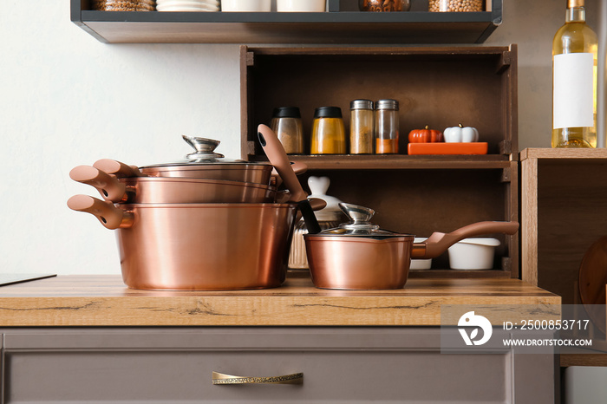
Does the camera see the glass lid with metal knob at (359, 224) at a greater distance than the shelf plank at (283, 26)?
no

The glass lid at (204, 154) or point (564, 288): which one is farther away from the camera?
point (564, 288)

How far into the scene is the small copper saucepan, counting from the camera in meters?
1.21 m

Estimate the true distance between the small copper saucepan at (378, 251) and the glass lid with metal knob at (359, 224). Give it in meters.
0.06 m

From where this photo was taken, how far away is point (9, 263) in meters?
1.63 m

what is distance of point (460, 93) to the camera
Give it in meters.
1.57 m

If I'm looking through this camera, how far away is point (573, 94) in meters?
1.39 m

